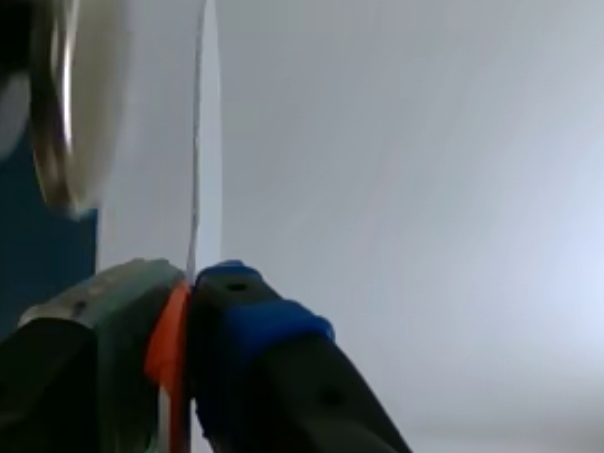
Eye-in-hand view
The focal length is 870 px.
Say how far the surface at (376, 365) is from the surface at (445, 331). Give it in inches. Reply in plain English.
The Euclidean distance from the surface at (376, 365) to the surface at (445, 331) measures 10.4 inches.
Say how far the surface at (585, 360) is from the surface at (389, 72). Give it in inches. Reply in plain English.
The Euclidean distance from the surface at (585, 360) to the surface at (389, 72) measures 47.4 inches.
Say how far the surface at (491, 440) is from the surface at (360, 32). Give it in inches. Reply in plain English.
The Euclidean distance from the surface at (491, 440) to the surface at (360, 32) measures 71.4 inches.
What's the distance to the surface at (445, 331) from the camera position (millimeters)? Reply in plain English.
Relative to the camera, the surface at (445, 331) sits at a depth of 2095 millimeters.
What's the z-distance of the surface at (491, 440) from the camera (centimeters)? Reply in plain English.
From the lens, the surface at (491, 440) is about 273.2 centimeters away.
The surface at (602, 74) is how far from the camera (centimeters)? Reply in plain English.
The camera sees the surface at (602, 74) at a depth of 135.4 centimeters.
